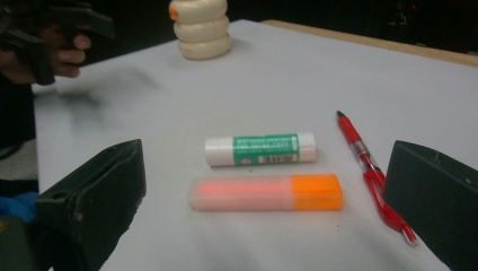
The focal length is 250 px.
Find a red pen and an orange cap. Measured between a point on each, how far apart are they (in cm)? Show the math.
Red pen: pixel (373, 175), depth ≈ 18.9 cm
Orange cap: pixel (318, 192), depth ≈ 17.5 cm
Gap across the image ≈ 4.9 cm
Depth gap = 18.9 - 17.5 = 1.4 cm
Distance = √(gap across the image² + depth gap²) = √(4.9² + 1.4²) = 5.1 cm
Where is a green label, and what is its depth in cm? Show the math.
Pixel: (259, 149)
Edge pixels: (235, 151), (298, 147)
Size in the image = √((298 - 235)² + (151 - 147)²) = 63 px
Actual size ≈ 5.4 cm
Distance = focal length · actual size / size in the image = 250 · 5.4 / 63 = 21.4 cm
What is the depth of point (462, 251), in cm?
6.2
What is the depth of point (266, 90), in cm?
33.4
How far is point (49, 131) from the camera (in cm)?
31.4
